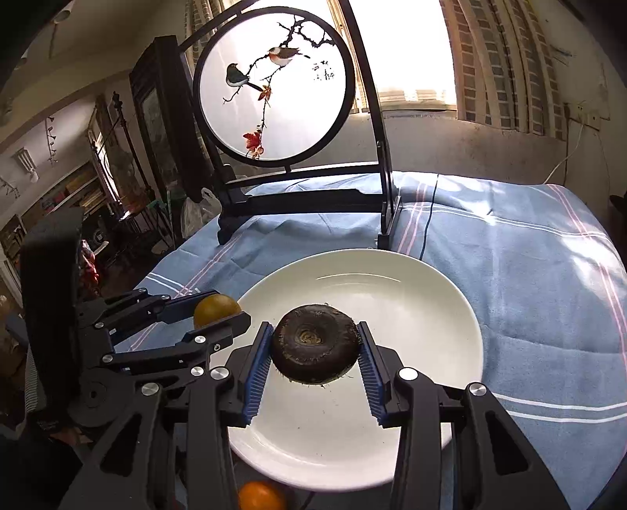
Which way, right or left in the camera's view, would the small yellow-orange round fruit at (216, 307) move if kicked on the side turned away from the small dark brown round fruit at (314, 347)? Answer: Right
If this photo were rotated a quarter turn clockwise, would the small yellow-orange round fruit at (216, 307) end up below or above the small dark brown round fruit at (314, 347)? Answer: Above
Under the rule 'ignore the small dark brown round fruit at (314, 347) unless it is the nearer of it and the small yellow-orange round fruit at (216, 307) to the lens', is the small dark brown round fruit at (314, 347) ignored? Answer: No
